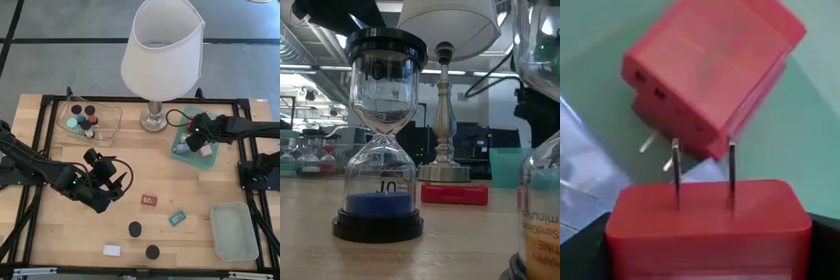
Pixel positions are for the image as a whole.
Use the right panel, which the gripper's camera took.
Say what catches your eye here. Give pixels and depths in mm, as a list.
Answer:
- red plug block (708, 264): 82 mm

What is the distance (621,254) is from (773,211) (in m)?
0.036

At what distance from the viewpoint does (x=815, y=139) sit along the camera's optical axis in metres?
0.209

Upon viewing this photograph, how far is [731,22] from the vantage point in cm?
14.4

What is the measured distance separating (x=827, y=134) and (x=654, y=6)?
11.2 centimetres

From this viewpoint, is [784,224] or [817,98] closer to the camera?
[784,224]

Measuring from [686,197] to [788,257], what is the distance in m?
0.028

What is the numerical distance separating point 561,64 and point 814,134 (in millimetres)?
134

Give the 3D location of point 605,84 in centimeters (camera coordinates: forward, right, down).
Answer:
(18.5, -4.6, -2.7)

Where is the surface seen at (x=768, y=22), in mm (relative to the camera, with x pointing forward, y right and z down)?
(148, 25, -43)

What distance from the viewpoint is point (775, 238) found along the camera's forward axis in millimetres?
81

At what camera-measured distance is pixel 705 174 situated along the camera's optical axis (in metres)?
0.158

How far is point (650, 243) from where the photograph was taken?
0.080 meters

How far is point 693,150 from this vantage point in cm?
17.3

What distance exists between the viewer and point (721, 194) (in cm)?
9.7

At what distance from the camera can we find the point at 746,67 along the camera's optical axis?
0.466 ft

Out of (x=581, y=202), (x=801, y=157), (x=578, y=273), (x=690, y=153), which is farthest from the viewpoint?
(x=801, y=157)

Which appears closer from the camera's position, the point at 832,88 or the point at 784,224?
the point at 784,224
